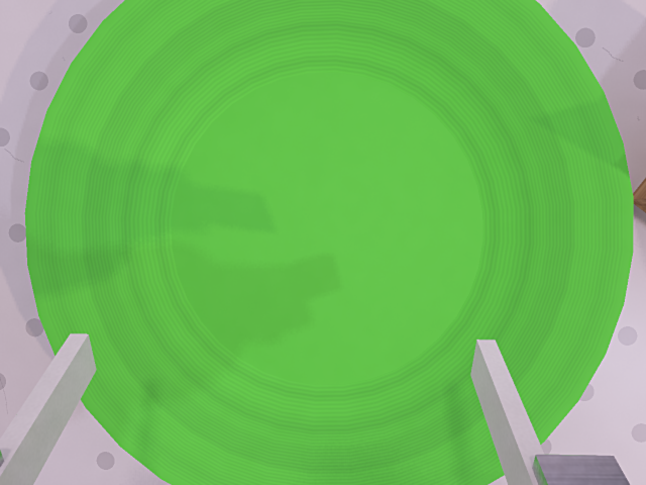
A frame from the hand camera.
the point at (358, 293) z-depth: 20.5 centimetres
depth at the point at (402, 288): 20.4 centimetres
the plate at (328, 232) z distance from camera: 20.4 centimetres
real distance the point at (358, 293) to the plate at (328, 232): 2.5 centimetres
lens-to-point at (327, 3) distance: 19.1 centimetres
